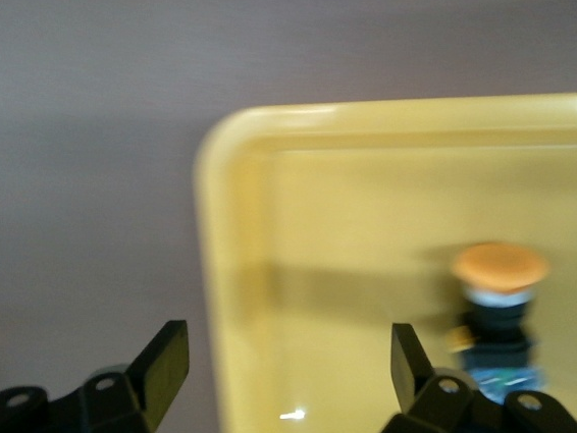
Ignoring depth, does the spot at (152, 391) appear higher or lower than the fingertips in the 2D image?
Lower

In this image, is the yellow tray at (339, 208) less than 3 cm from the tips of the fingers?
No

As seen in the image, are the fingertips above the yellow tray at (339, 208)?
No

